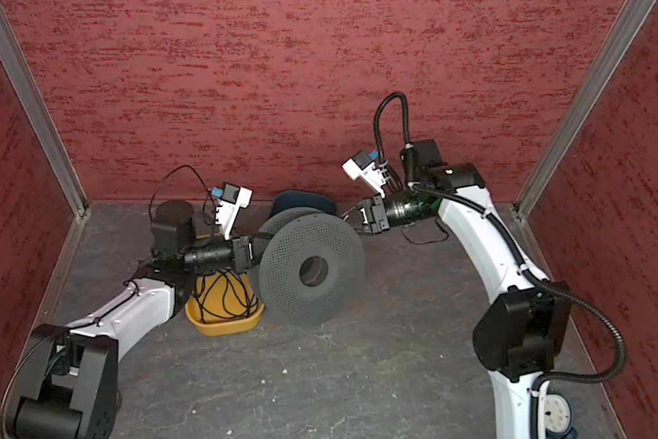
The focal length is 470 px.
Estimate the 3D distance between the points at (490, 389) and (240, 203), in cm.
62.0
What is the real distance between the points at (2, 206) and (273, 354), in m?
0.63
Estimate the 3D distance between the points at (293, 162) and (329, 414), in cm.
60.1
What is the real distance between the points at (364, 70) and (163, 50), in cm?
41.2
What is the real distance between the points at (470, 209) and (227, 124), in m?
0.62
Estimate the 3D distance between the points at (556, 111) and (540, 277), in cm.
65.2
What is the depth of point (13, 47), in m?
0.93
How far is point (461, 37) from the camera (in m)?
0.91
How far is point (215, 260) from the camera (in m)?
0.77
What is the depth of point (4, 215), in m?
0.95
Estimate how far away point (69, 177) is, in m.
1.19
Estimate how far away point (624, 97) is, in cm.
91.4
